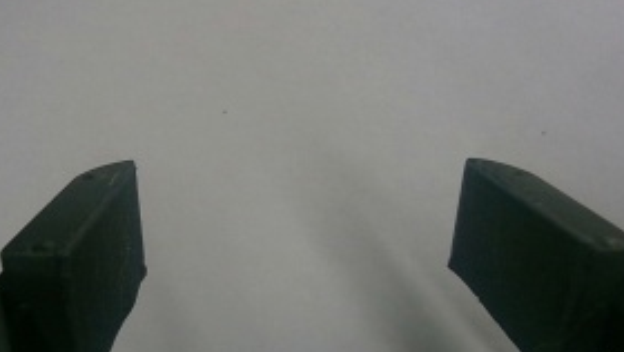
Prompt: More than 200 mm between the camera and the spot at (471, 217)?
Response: Nope

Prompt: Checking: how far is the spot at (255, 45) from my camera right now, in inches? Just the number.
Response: 8

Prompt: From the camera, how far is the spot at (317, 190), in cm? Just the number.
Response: 17

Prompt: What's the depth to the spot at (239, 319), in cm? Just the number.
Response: 15

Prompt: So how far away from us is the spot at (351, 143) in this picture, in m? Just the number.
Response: 0.17

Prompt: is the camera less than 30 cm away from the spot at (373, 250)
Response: Yep

